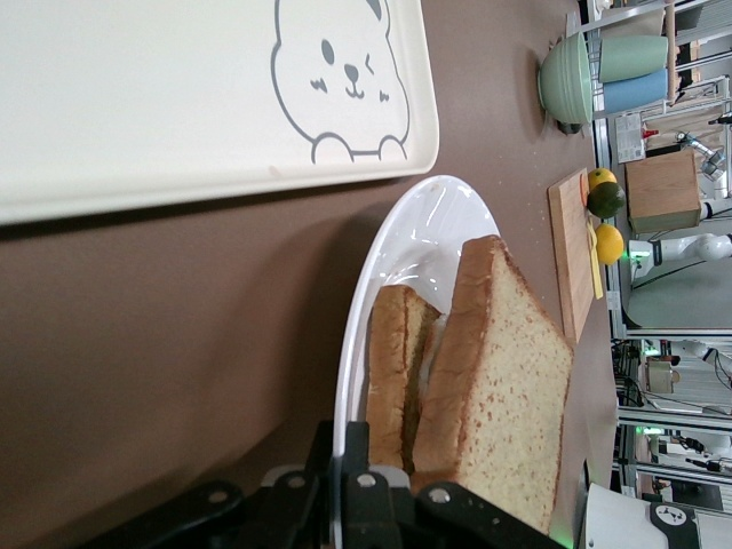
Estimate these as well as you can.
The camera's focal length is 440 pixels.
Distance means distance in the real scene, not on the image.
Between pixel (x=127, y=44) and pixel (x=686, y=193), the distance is 2926 mm.
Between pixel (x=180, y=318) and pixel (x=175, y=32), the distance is 87 mm.
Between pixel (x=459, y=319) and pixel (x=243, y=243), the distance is 96 mm.
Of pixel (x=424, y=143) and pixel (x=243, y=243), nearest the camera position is pixel (x=243, y=243).
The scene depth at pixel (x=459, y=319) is 191 mm.
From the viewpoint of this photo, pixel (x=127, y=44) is 121 mm away.
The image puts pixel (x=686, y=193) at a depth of 2395 mm.
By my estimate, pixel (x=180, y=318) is 131 mm from the camera.
